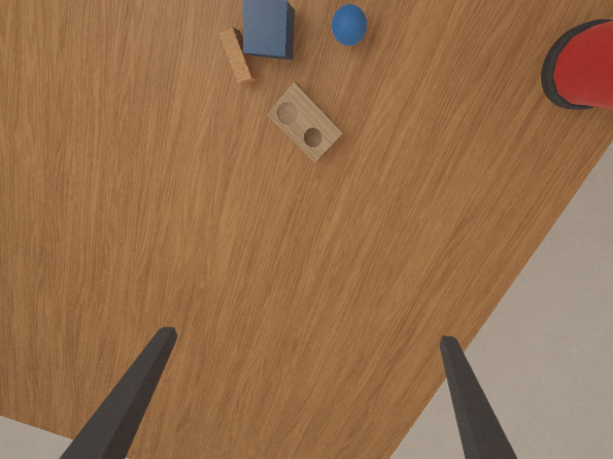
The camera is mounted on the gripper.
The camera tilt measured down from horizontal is 67°.
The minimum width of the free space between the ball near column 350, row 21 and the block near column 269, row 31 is 5 centimetres.
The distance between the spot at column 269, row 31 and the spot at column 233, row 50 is 5 centimetres.
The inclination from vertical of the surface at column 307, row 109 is 90°.
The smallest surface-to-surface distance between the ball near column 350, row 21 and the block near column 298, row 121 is 7 centimetres.
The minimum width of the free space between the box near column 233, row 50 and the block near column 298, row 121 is 4 centimetres.
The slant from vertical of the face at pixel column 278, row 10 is 90°.
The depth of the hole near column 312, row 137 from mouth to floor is 2 centimetres.
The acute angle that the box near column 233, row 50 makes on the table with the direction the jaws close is 71°.
